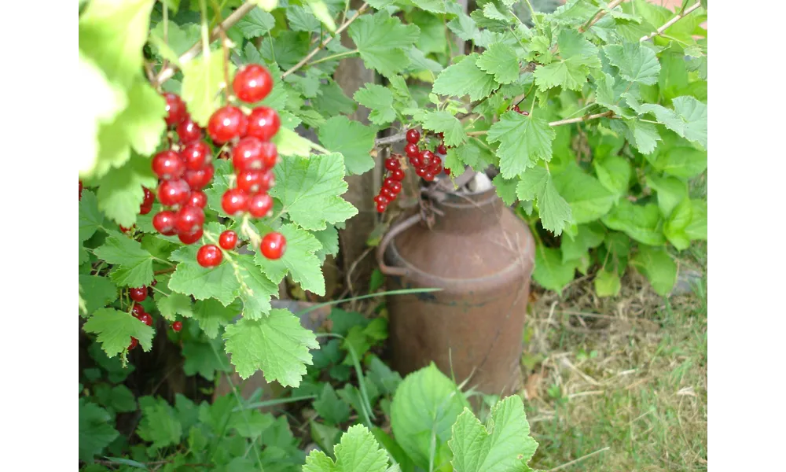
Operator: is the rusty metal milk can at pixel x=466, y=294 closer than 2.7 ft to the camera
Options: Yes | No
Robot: No
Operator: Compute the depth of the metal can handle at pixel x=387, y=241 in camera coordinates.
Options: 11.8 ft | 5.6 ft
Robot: 5.6 ft
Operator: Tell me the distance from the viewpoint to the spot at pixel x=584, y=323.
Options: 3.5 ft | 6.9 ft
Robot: 6.9 ft
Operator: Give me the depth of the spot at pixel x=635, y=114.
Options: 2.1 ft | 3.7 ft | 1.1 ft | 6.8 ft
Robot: 3.7 ft
